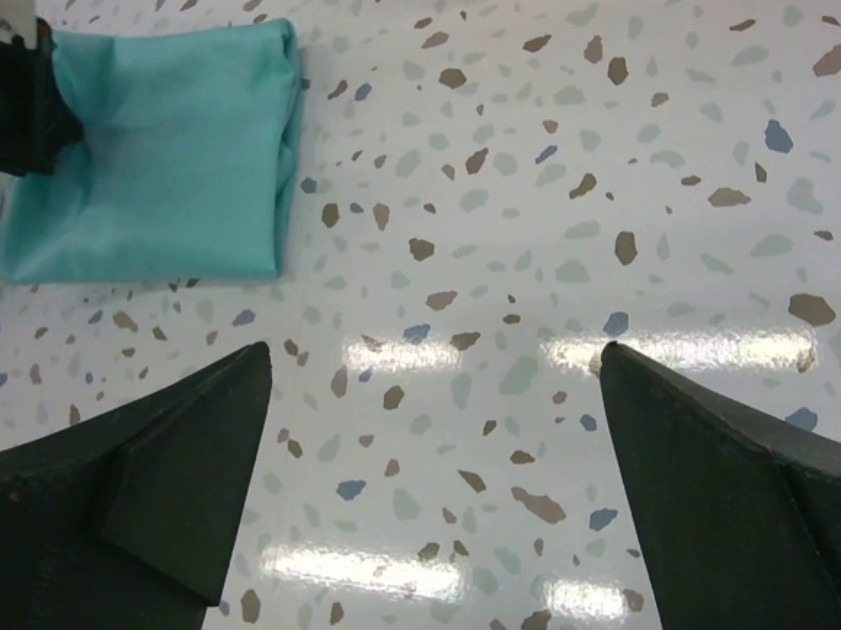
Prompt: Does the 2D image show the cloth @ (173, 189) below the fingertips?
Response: no

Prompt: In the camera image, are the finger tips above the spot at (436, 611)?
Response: yes

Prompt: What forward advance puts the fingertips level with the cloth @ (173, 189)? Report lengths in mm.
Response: 249

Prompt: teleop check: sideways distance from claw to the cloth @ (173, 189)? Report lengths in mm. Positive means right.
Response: -198

